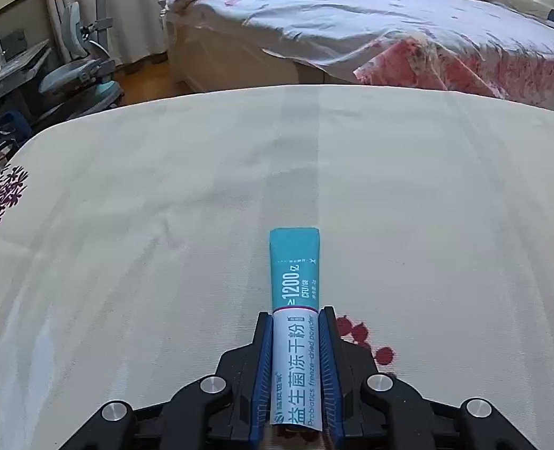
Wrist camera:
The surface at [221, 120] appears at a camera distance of 25 cm.
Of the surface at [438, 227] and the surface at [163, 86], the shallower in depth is the surface at [438, 227].
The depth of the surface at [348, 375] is 8 cm.
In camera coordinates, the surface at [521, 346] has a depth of 11 cm.
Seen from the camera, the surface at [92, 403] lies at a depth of 11 cm.
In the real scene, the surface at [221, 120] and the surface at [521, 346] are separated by 25 cm, point to point.
